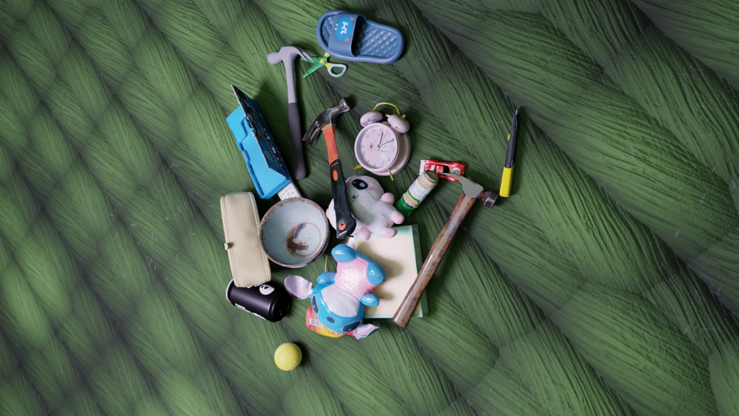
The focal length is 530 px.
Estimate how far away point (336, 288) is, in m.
1.075
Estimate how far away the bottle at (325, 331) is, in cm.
120.9
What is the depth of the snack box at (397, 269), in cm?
114.1
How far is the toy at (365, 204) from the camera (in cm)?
111.8
